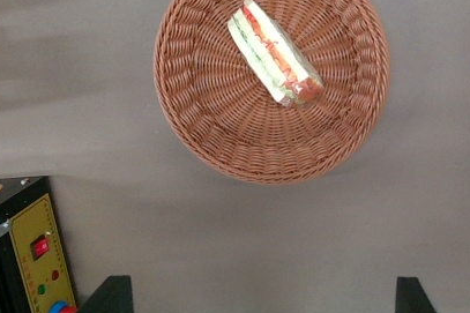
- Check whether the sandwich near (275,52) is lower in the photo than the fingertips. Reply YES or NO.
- NO.
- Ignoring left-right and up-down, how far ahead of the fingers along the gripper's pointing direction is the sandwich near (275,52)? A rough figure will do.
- 14 inches forward.
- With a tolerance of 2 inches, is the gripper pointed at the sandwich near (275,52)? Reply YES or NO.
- NO.
